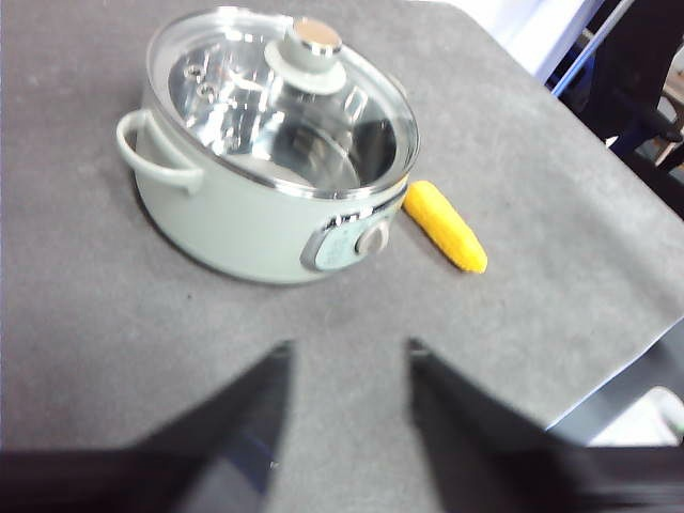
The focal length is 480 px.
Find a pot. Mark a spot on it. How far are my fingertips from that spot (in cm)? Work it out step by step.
Where the fingertips would meet: at (349, 355), depth ≈ 13.3 cm
Pot: at (251, 202), depth ≈ 35.9 cm
Ahead = object depth − fingertip depth = 35.9 − 13.3 = 22.6 cm
Right of the fingertips ≈ -7.3 cm
Down from the fingertips ≈ -6.7 cm
Distance = √(ahead² + right² + down²) = √(22.6² + (-7.3)² + (-6.7)²) = 24.7 cm
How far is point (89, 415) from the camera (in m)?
0.345
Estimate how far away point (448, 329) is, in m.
0.510
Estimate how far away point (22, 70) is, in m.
0.523
